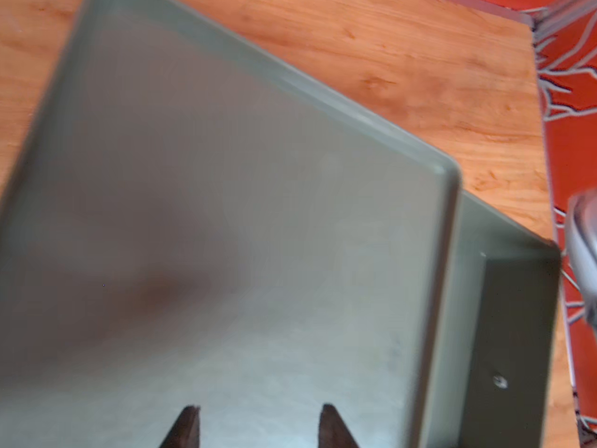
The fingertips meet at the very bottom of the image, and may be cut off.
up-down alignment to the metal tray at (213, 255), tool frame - 2.3 cm up.
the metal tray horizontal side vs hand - Left.
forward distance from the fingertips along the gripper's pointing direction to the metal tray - 5.6 cm.
